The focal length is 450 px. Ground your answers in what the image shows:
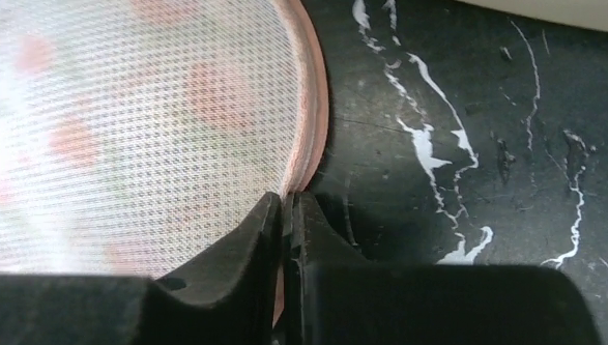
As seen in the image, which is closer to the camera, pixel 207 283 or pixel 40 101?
pixel 207 283

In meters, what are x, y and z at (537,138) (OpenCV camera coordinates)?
(0.075, -0.011, 0.143)

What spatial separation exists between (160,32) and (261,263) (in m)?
0.11

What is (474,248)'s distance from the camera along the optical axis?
0.15 metres

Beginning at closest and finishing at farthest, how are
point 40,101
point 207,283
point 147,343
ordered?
point 147,343
point 207,283
point 40,101

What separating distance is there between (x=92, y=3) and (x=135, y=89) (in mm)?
40

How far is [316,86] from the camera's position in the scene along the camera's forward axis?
0.519 feet

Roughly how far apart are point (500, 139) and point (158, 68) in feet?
0.41

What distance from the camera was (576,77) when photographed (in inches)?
5.48

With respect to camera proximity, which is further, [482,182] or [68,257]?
[68,257]

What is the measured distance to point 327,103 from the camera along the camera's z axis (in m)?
0.16

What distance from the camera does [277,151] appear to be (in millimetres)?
158

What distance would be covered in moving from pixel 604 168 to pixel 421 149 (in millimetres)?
56

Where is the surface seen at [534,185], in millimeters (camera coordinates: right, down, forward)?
(74, 4, 144)

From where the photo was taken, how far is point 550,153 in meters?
0.14

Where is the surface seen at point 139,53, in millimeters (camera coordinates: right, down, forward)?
(-63, -45, 168)

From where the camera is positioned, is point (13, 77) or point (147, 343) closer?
point (147, 343)

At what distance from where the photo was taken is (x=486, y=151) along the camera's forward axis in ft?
0.48

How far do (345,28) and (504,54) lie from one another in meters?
0.05

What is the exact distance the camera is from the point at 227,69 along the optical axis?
161 mm

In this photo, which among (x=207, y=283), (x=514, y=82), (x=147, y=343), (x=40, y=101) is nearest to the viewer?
(x=147, y=343)

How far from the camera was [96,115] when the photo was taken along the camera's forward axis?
0.565 ft
